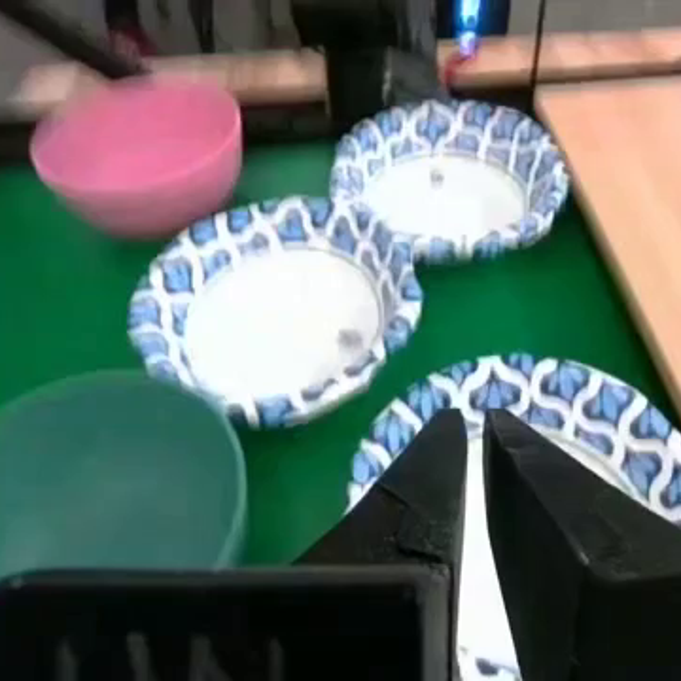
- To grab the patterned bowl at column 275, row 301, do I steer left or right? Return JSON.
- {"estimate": "left"}
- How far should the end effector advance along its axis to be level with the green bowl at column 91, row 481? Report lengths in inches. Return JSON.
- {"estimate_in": 7.1}
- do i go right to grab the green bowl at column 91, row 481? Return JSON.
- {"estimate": false}
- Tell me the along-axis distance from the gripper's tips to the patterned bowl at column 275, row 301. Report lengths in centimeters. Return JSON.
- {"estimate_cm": 30.7}
